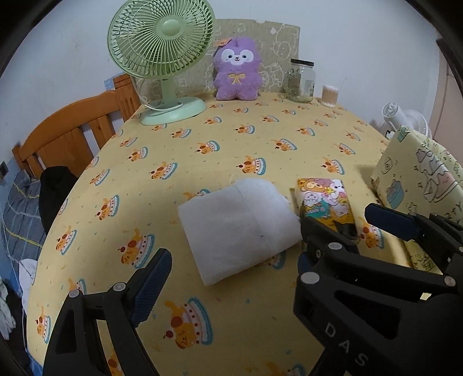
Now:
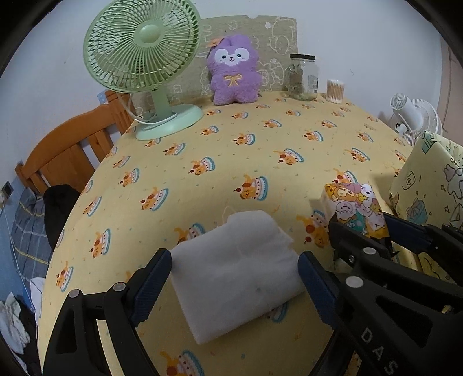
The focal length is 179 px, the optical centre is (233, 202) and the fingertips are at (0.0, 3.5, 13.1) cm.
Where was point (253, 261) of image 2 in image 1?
[257, 212]
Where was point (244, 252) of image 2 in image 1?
[249, 205]
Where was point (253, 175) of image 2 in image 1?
[253, 156]
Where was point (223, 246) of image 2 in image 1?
[231, 199]
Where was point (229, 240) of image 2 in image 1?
[237, 195]
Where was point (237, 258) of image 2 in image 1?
[243, 209]
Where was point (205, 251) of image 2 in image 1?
[215, 203]
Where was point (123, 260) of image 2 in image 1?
[132, 220]
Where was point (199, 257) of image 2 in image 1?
[209, 207]
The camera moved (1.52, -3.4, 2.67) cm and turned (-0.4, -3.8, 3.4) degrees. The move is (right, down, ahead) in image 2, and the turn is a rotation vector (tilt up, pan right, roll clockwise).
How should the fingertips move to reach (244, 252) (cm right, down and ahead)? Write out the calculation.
Match in image 1: (249, 205)
Lens distortion: small
With the camera's turn undone = (249, 205) rotated by (0.4, 3.8, -3.4) degrees = (261, 202)
Shift in y = 202 − 252 = -50 px
Pixels from centre = 202 − 202 = 0 px
Depth = (focal length × move down − pixels from centre × move ahead) ÷ shift = (179 × (-3.4) − 0 × 2.67) ÷ (-50) = (-608.6 − 0) ÷ (-50) = -608.6 ÷ (-50) = 12.2 cm
Right of the camera = (x − centre x) × depth ÷ focal length = (244 − 233) × 12.2 ÷ 179 = 0.7 cm
Down from the camera = (y − centre y) × depth ÷ focal length = (252 − 202) × 12.2 ÷ 179 = 3.4 cm
From the fingertips = (right, down, depth) − fingertips = (0.7, 3.4, 12.2) − (0.0, 3.5, 13.1) = (0.7, -0.1, -0.9) cm
Between the fingers? yes
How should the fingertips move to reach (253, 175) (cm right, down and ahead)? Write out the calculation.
Match in image 1: (253, 156)
Lens distortion: small
With the camera's turn undone = (253, 156) rotated by (0.4, 3.8, -3.4) degrees = (262, 153)
Shift in y = 153 − 175 = -22 px
Pixels from centre = 153 − 202 = -49 px
Depth = (focal length × move down − pixels from centre × move ahead) ÷ shift = (179 × (-3.4) − (-49) × 2.67) ÷ (-22) = (-608.6 − (-130.83)) ÷ (-22) = -477.77 ÷ (-22) = 21.7 cm
Right of the camera = (x − centre x) × depth ÷ focal length = (253 − 233) × 21.7 ÷ 179 = 2.4 cm
Down from the camera = (y − centre y) × depth ÷ focal length = (175 − 202) × 21.7 ÷ 179 = -3.3 cm
From the fingertips = (right, down, depth) − fingertips = (2.4, -3.3, 21.7) − (0.0, 3.5, 13.1) = (2.4, -6.8, 8.6) cm
Between the fingers? no
